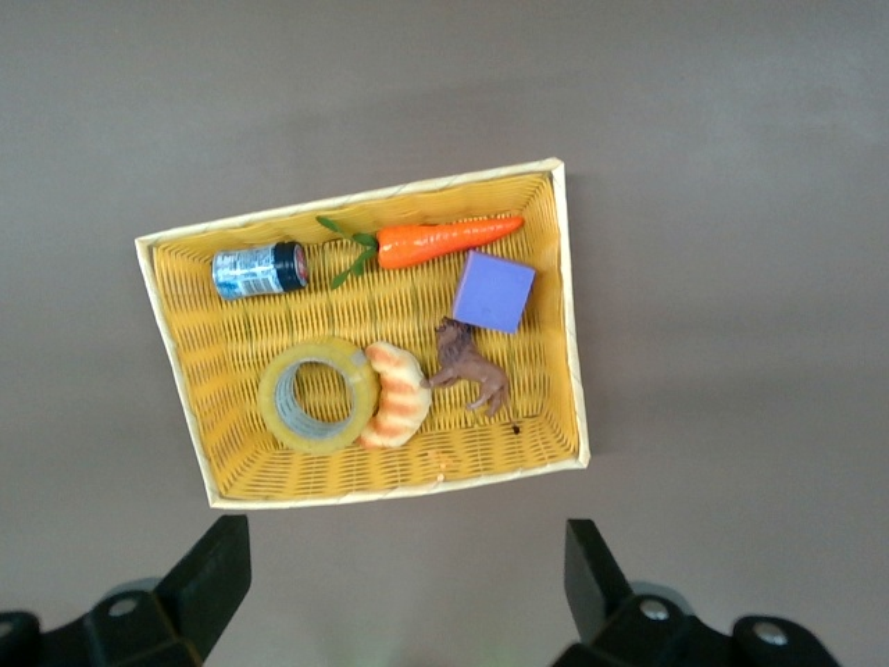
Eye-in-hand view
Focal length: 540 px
Input: Should the robot plan a narrower path for the tape than for the purple block at x=495, y=285?
Output: no
Input: At the same range, which of the purple block at x=495, y=285 or the tape would return more points to a depth camera?
Output: the tape
Input: To drag a cursor across this photo from the tape to the purple block at x=495, y=285, which way would you move the mouse, left or right?
Output: right
Input: In the camera's image, would moving the tape straight to the right head it toward the purple block at x=495, y=285?
Output: yes
